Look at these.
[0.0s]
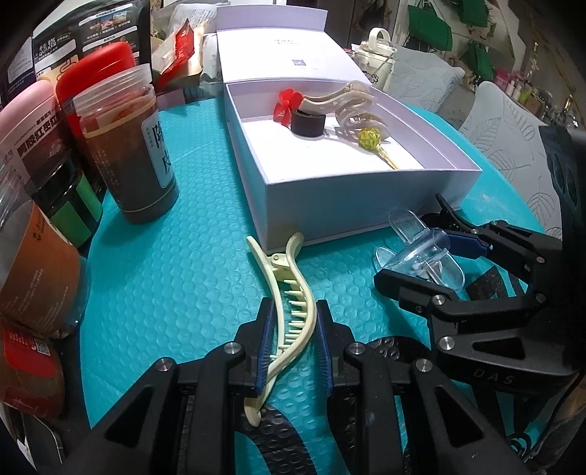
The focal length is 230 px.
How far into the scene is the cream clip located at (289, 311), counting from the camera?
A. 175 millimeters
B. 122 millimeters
B. 122 millimeters
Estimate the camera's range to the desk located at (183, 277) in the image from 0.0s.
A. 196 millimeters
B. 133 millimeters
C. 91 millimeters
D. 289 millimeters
B. 133 millimeters
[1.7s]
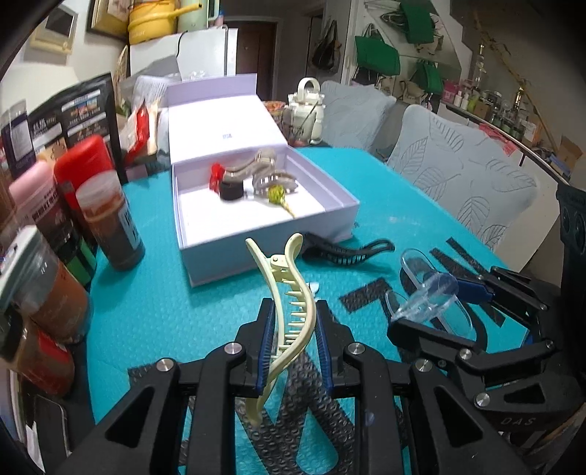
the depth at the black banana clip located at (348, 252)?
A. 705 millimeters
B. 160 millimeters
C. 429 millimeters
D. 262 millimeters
D. 262 millimeters
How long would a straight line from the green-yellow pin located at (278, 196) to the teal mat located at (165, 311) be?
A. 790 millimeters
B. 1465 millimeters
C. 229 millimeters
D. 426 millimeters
C. 229 millimeters
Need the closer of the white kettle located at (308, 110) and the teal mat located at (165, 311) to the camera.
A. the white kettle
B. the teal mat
B. the teal mat
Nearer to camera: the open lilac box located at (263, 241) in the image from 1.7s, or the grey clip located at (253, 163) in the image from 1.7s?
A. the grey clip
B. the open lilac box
B. the open lilac box
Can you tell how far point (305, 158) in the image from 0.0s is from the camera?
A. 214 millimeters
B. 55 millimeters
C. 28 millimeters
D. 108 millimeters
A. 214 millimeters
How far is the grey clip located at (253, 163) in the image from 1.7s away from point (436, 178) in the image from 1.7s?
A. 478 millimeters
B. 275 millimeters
A. 478 millimeters
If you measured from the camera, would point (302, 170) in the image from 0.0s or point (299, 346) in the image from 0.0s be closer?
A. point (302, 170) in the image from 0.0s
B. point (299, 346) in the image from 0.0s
B. point (299, 346) in the image from 0.0s
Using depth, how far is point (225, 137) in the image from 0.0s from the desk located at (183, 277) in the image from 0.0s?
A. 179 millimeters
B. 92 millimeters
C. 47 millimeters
A. 179 millimeters
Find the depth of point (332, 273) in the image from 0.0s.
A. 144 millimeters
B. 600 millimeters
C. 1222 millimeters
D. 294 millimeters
A. 144 millimeters
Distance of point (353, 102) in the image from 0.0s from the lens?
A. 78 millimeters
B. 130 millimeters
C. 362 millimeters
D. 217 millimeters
D. 217 millimeters
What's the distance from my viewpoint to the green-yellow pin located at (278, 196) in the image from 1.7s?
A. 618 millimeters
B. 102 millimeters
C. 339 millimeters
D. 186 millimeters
C. 339 millimeters
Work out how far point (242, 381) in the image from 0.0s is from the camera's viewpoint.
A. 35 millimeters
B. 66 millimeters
B. 66 millimeters
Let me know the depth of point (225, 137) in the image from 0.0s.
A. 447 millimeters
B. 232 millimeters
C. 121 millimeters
B. 232 millimeters
